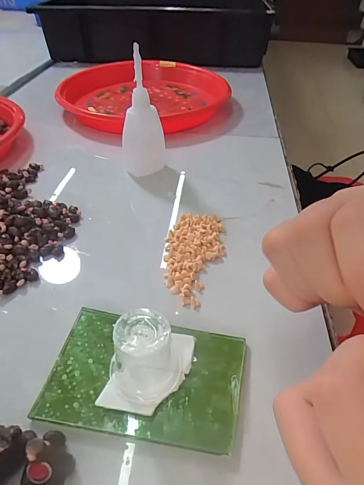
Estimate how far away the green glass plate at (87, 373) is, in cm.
18.5
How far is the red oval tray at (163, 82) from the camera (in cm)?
48.6
